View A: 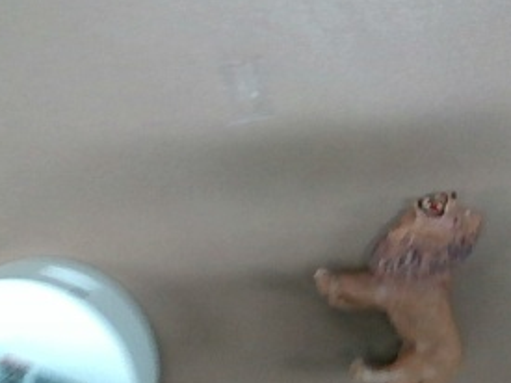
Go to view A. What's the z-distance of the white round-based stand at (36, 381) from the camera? approximately 0.362 metres
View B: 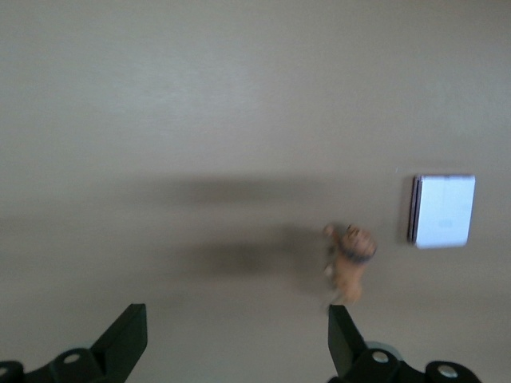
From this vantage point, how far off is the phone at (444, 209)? approximately 0.377 metres
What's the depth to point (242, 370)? approximately 0.385 metres
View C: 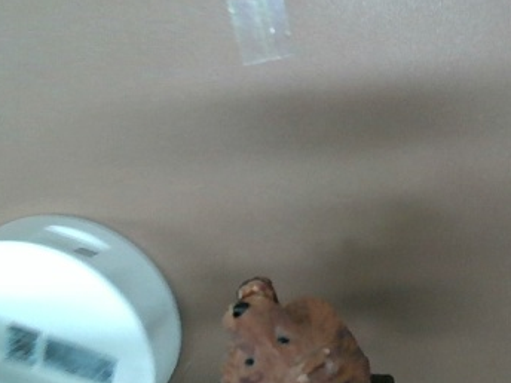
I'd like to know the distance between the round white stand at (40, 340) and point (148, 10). approximately 0.158 metres
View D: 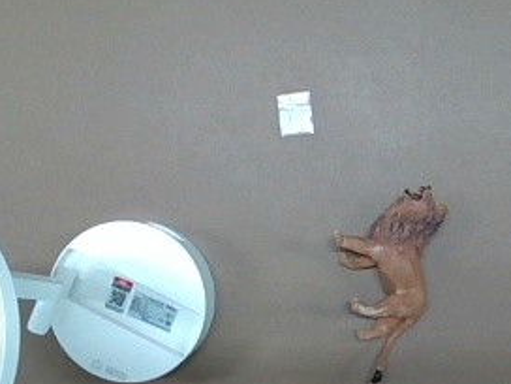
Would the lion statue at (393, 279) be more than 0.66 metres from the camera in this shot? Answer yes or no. no
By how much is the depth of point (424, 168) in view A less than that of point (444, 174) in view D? 0.182 metres
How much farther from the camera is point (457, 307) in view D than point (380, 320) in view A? 0.159 metres
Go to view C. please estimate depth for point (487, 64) approximately 0.237 metres
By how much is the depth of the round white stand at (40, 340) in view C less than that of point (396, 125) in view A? 0.065 metres
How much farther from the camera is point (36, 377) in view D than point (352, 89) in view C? 0.311 metres
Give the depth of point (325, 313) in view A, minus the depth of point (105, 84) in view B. 0.065 metres
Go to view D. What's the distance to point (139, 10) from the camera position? approximately 0.561 metres
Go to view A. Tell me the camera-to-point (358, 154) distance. approximately 0.351 metres
